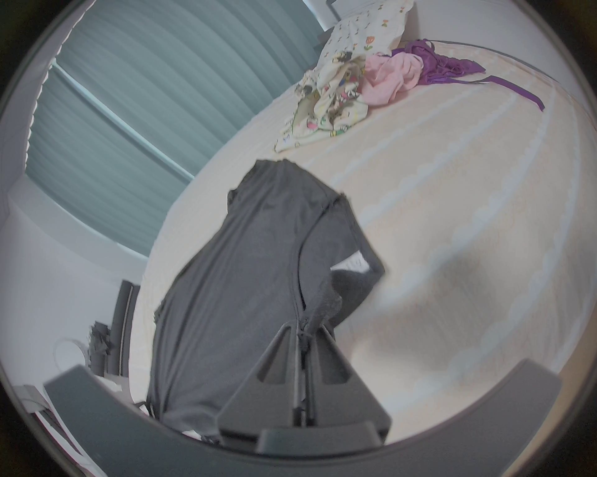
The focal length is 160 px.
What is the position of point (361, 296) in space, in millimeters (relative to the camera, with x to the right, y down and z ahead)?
(52, 49, 126)

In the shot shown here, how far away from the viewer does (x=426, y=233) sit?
0.393 ft

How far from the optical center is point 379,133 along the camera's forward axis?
205 mm

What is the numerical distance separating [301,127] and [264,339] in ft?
1.204

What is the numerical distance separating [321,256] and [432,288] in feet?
0.351

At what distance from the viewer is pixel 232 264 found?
24.5 cm

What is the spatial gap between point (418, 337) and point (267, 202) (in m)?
0.254

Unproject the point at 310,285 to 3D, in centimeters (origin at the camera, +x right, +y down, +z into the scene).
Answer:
(1.2, 4.8, 16.0)

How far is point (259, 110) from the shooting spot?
1150 millimetres

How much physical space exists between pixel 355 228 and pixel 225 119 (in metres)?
1.553

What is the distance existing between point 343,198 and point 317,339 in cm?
15.3

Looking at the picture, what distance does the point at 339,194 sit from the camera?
18.4cm

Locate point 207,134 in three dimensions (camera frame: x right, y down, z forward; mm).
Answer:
(-811, -919, 1157)

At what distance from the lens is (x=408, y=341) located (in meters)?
0.093

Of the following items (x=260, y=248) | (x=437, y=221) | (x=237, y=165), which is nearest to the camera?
(x=437, y=221)

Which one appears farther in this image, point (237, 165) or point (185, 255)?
point (237, 165)

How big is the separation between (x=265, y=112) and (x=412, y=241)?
103.1 centimetres

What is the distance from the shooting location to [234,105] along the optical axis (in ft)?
3.456

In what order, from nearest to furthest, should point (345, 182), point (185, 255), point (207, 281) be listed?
point (345, 182)
point (207, 281)
point (185, 255)

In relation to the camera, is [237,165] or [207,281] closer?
[207,281]

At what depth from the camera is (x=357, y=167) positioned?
0.198 metres

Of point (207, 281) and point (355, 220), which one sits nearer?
point (355, 220)

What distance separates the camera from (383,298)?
119 mm
